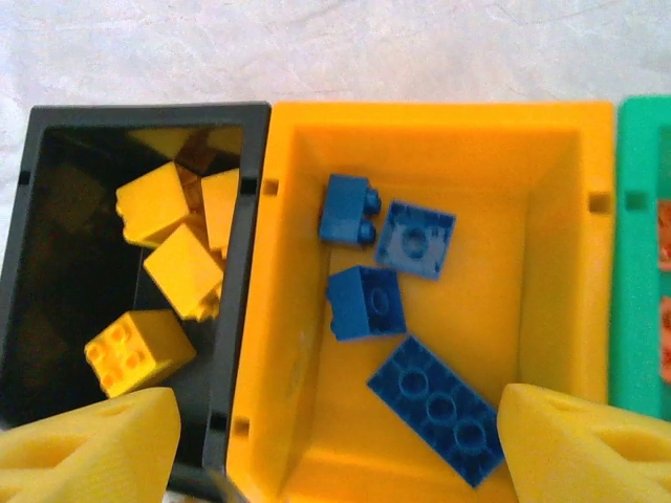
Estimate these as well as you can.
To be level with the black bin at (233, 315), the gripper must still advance 60 millimetres.
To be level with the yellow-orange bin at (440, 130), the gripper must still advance 82 millimetres.
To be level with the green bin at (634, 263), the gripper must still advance 43 millimetres.
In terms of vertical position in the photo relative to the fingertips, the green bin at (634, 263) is further up.
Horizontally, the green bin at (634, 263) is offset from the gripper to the right.
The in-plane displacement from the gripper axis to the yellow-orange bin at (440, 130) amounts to 37 millimetres to the right and 47 millimetres up.
